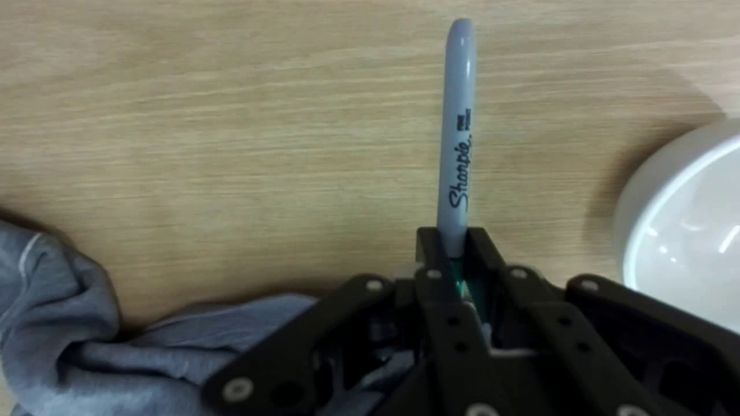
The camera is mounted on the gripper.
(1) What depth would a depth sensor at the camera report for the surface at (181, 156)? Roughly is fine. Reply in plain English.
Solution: 26 centimetres, roughly.
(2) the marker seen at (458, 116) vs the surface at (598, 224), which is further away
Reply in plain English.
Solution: It would be the surface at (598, 224).
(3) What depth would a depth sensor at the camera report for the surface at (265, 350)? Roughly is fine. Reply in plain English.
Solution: 9 centimetres or so.
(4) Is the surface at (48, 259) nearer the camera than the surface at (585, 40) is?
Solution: No.
